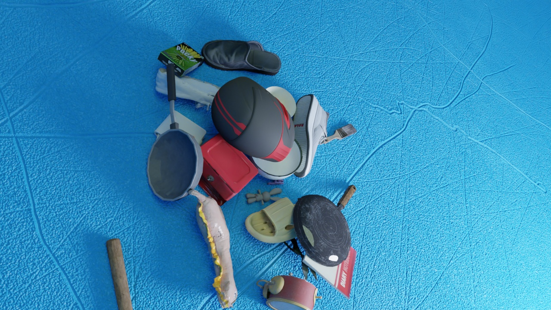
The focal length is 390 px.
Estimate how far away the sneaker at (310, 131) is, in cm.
121.7
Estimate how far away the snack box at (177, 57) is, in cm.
113.5
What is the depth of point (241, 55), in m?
1.20
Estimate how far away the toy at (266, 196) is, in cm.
110.5
